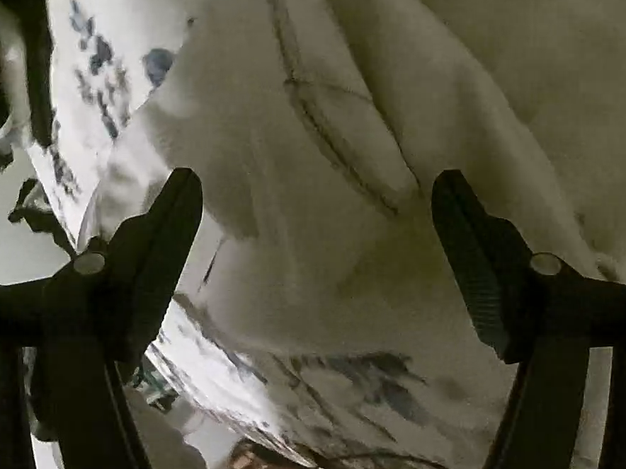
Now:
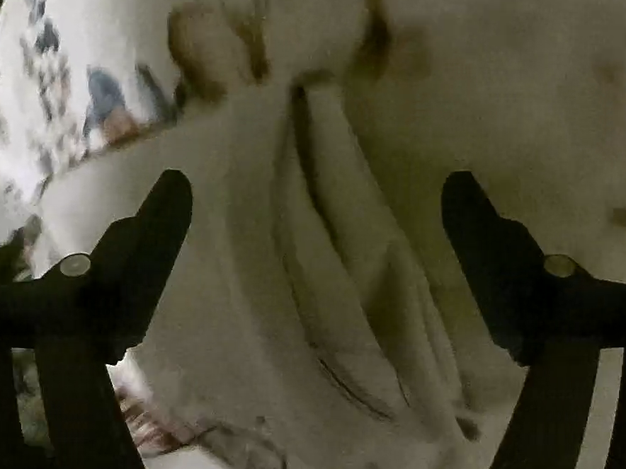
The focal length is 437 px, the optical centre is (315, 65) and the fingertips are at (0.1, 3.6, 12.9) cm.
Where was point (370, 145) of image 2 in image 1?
out of view
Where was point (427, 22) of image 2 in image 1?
out of view
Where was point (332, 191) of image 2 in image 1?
[371, 32]
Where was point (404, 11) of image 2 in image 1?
out of view
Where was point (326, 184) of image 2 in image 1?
[364, 26]
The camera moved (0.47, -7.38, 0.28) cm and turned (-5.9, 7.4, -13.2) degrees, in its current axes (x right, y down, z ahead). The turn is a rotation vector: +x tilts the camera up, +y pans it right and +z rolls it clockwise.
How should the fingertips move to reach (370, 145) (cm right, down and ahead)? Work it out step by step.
Match in image 1: out of view, so can't triangulate
Depth by eye ≈ 15.0 cm
Right of the camera = (x − centre x) × depth ÷ focal length = (370 − 315) × 15.0 ÷ 437 = 1.9 cm
Down from the camera = (y − centre y) × depth ÷ focal length = (145 − 65) × 15.0 ÷ 437 = 2.7 cm
Offset = (right, down, depth) − fingertips = (1.9, 2.7, 15.0) − (0.1, 3.6, 12.9) = (1.8, -0.9, 2.1) cm
Between the fingers? no
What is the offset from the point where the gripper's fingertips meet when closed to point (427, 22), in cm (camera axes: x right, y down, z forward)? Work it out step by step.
Match in image 1: out of view, so can't triangulate
Depth by eye ≈ 12.9 cm
Right of the camera = (x − centre x) × depth ÷ focal length = (427 − 315) × 12.9 ÷ 437 = 3.3 cm
Down from the camera = (y − centre y) × depth ÷ focal length = (22 − 65) × 12.9 ÷ 437 = -1.3 cm
Offset = (right, down, depth) − fingertips = (3.3, -1.3, 12.9) − (0.1, 3.6, 12.9) = (3.2, -4.9, 0.0) cm
Between the fingers? no
